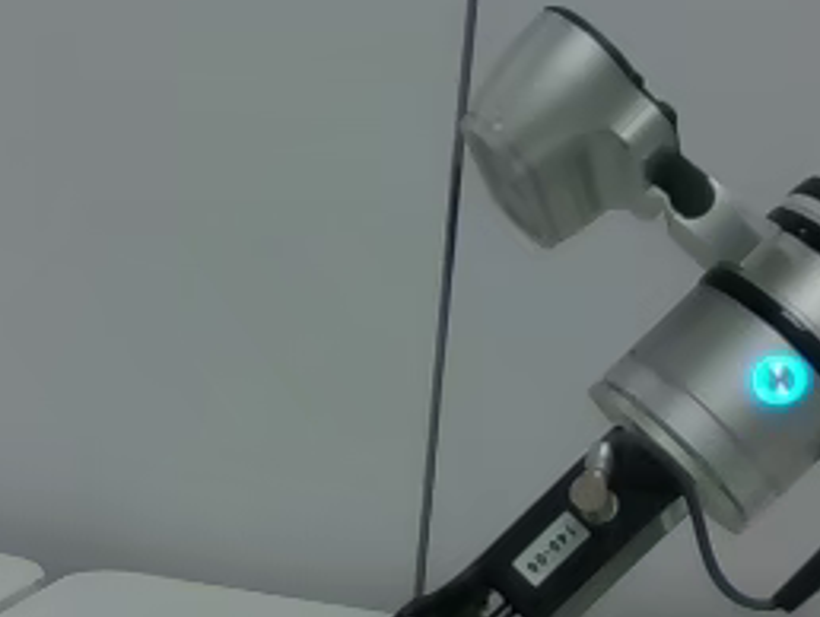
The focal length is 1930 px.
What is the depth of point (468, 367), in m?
0.837
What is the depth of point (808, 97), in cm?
77.3
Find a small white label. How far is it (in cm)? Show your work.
Location: (564, 539)
Endpoints: (522, 577), (576, 523)
Size in pixels = √((576 − 522)² + (577 − 523)²) = 76 px
Real size ≈ 2.1 cm
Distance = focal length × real size / size in pixels = 1930 × 2.1 / 76 = 53.3 cm
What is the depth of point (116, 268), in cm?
88.0
